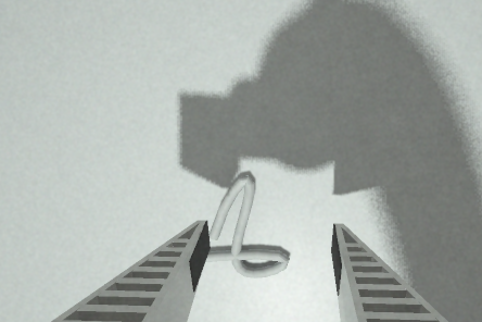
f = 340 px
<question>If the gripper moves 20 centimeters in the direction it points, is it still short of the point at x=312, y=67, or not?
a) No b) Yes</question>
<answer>a) No</answer>
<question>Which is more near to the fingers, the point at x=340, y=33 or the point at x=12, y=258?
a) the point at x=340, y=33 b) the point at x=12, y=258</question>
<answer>a) the point at x=340, y=33</answer>
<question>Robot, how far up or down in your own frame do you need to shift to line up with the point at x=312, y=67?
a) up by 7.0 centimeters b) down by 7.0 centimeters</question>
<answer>a) up by 7.0 centimeters</answer>
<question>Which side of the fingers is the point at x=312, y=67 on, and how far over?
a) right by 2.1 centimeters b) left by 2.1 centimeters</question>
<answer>a) right by 2.1 centimeters</answer>
